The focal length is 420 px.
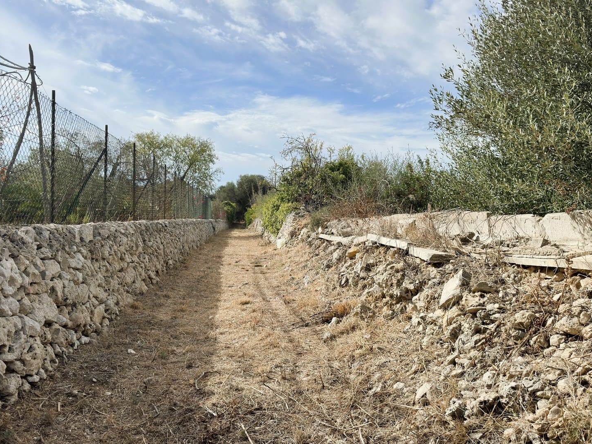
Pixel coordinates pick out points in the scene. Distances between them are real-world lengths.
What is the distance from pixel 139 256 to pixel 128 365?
380 centimetres

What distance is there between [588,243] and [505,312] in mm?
1426

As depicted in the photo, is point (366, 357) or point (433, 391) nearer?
point (433, 391)

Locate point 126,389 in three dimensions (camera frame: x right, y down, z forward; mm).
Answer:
(-1657, 1633, 4110)

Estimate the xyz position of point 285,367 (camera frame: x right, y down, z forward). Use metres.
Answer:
(-0.12, 1.57, 4.54)

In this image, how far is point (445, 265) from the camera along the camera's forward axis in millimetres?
5117

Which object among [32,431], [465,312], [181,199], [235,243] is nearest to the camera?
[32,431]

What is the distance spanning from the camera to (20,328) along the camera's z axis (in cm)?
391

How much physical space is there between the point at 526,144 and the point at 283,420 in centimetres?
395

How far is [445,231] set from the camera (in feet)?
19.7

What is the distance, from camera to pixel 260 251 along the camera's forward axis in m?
15.7

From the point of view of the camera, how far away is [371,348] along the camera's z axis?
4.69 meters

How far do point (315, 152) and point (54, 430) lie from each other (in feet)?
39.0

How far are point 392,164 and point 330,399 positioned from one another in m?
9.03

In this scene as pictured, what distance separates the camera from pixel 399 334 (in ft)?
15.7

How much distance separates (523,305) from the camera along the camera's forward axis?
148 inches

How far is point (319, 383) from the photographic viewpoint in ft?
13.5

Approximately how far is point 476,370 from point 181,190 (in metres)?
14.1

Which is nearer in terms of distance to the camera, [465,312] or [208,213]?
[465,312]

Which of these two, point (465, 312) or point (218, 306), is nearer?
point (465, 312)

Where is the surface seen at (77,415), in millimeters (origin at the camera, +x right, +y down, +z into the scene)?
(-1877, 1661, 3619)

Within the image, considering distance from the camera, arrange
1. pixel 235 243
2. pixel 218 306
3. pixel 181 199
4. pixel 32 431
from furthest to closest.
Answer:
pixel 235 243 > pixel 181 199 > pixel 218 306 > pixel 32 431

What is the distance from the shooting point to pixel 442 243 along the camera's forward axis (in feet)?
18.4
